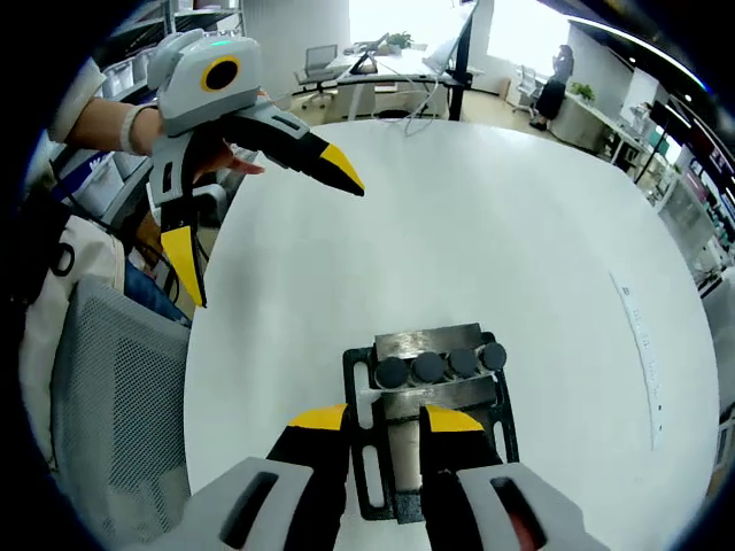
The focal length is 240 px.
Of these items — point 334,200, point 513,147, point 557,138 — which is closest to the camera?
point 334,200

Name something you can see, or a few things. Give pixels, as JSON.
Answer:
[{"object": "grey mesh chair", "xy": [103, 402]}]

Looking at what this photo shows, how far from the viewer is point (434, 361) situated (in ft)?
0.456

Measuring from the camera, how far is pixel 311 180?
336mm

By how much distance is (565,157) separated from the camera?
0.428m

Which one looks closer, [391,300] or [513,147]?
[391,300]

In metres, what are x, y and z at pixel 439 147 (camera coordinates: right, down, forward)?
(0.111, -0.268, 0.390)

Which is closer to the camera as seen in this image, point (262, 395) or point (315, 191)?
point (262, 395)

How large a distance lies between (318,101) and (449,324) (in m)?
3.877

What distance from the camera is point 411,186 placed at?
12.66 inches

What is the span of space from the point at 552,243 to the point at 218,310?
431mm

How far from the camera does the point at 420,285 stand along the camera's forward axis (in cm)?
24.0

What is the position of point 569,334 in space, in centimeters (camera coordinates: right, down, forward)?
(20.9, 4.9, 20.6)

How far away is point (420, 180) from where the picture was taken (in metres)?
0.330

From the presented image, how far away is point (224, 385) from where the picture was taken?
188 mm

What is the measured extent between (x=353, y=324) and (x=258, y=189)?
0.282 metres

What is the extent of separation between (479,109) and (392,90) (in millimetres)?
1319

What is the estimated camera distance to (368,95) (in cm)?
208.3
